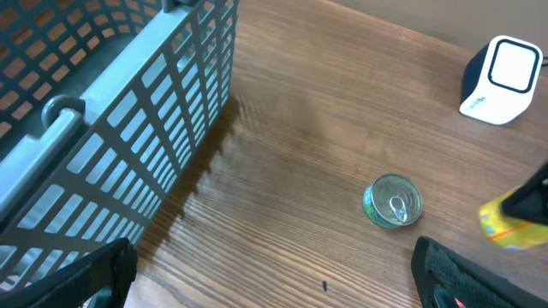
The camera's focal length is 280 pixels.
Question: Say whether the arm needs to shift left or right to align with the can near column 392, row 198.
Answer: right

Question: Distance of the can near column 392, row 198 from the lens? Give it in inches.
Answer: 15.4 in

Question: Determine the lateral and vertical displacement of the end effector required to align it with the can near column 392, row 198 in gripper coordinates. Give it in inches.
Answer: 6.6 in right, 6.1 in down

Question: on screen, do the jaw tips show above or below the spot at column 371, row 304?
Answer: above

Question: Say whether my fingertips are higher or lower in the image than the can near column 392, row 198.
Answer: lower

